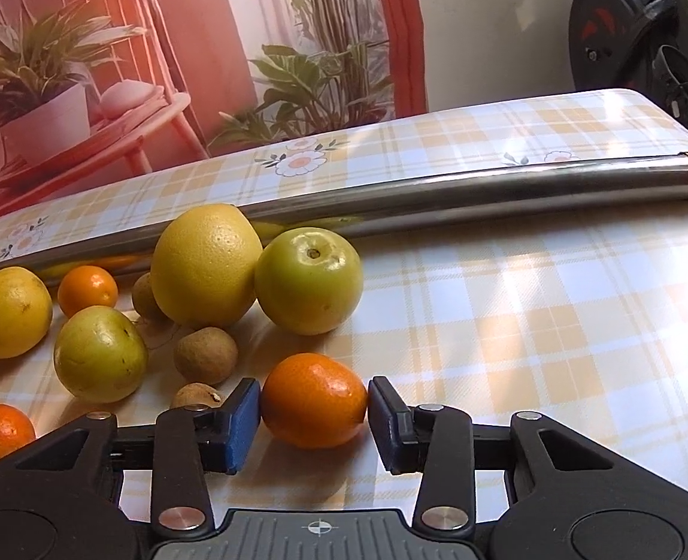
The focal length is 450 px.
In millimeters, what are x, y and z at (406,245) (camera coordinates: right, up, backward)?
(33, 18, -235)

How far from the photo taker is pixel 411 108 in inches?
36.09

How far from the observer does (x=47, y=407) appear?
19.9 cm

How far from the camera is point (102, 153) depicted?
0.582 metres

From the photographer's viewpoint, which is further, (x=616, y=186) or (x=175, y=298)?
(x=616, y=186)

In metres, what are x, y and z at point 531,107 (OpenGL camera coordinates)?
(0.159, 0.144, -0.334)

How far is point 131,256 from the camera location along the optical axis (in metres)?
0.245

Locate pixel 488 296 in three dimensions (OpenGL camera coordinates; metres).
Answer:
(0.068, -0.008, -0.202)

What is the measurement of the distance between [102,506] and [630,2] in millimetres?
1089

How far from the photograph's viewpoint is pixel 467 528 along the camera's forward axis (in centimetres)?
5.6

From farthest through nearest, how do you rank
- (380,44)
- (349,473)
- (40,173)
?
(380,44) → (40,173) → (349,473)

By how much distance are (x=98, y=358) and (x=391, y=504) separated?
0.136 metres

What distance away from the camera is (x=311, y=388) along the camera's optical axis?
12.8 centimetres

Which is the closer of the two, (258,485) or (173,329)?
(258,485)

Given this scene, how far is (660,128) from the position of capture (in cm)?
28.4

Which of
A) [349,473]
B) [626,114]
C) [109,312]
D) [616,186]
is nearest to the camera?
[349,473]

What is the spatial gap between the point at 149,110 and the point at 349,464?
2.056 ft

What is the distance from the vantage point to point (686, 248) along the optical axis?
19.3 cm

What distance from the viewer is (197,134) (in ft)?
2.226

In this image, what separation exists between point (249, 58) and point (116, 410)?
2.072 ft

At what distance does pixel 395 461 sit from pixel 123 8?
26.09 inches

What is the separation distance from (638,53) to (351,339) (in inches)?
37.03
